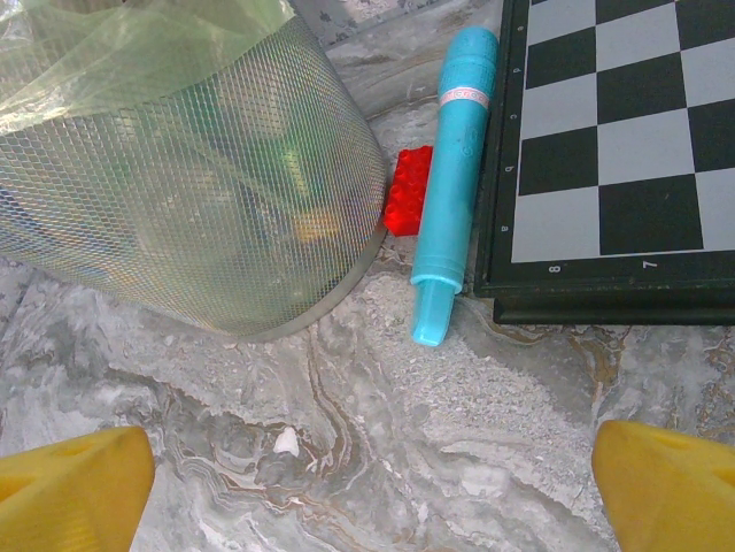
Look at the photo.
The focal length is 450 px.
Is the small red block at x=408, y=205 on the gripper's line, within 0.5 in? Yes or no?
no
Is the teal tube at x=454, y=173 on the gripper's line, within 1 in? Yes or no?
no
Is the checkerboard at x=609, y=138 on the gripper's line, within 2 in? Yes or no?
no
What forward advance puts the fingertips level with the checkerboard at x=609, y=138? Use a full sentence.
The fingertips would come level with the checkerboard at x=609, y=138 after a forward move of 17.0 cm.
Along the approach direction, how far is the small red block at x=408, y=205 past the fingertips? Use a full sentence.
Ignoring sideways offset, the small red block at x=408, y=205 is ahead of the fingertips along the gripper's pointing direction by 22.9 cm.
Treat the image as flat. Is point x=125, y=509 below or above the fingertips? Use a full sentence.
In the image, point x=125, y=509 is below the fingertips.
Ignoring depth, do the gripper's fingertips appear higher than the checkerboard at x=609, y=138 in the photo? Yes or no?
No.
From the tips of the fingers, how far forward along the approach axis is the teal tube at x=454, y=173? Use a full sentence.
The approach-axis offset between the TCP and the teal tube at x=454, y=173 is 21.6 cm.
